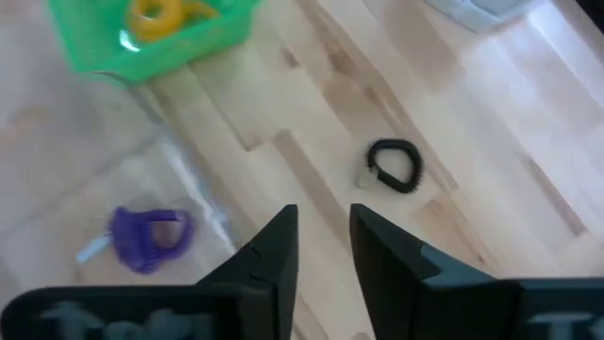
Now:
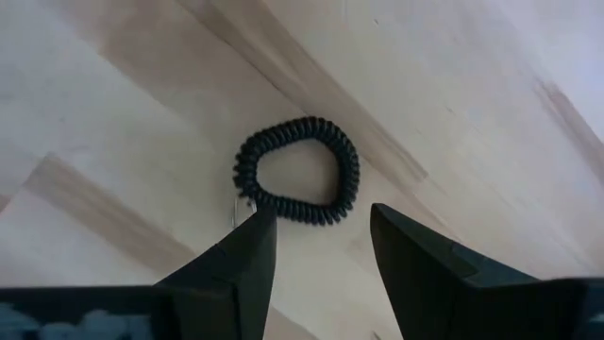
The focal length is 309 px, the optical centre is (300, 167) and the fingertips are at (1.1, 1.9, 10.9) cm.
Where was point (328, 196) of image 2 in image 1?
[408, 179]
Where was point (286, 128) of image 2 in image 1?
[393, 140]
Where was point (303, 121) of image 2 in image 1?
[398, 141]
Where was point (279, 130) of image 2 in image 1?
[390, 140]
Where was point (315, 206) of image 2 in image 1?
[401, 183]
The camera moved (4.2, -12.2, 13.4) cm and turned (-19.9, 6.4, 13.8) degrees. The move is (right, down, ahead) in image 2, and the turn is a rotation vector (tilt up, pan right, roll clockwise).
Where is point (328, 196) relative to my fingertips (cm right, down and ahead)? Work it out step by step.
In image 1: (408, 179)
Lens distortion: small
Corrected for the turn = (408, 179) rotated by (19.9, -6.4, -13.8) degrees = (362, 47)
Parallax in y = 47 - 196 = -149 px
Pixels from centre = 47 - 167 = -120 px
Depth = (focal length * move down - pixels from centre * move ahead) / parallax = (309 * (-12.2) - (-120) * 13.4) / (-149) = (-3769.8 - (-1608)) / (-149) = -2161.8 / (-149) = 14.5 cm
Right of the camera = (x - centre x) * depth / focal length = (328 - 300) * 14.5 / 309 = 1.3 cm
Down from the camera = (y - centre y) * depth / focal length = (196 - 167) * 14.5 / 309 = 1.4 cm
Offset = (right, down, depth) - fingertips = (1.3, 1.4, 14.5) - (1.1, 1.9, 10.9) = (0.2, -0.5, 3.6) cm
Between the fingers? no
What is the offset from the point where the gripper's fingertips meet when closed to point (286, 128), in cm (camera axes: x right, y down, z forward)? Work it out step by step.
In image 1: (393, 140)
Lens distortion: small
Corrected for the turn = (393, 140) rotated by (19.9, -6.4, -13.8) degrees = (341, 7)
Parallax in y = 7 - 128 = -121 px
Pixels from centre = 7 - 167 = -160 px
Depth = (focal length * move down - pixels from centre * move ahead) / parallax = (309 * (-12.2) - (-160) * 13.4) / (-121) = (-3769.8 - (-2144)) / (-121) = -1625.8 / (-121) = 13.4 cm
Right of the camera = (x - centre x) * depth / focal length = (286 - 300) * 13.4 / 309 = -0.6 cm
Down from the camera = (y - centre y) * depth / focal length = (128 - 167) * 13.4 / 309 = -1.7 cm
Offset = (right, down, depth) - fingertips = (-0.6, -1.7, 13.4) - (1.1, 1.9, 10.9) = (-1.7, -3.6, 2.5) cm
Between the fingers? no
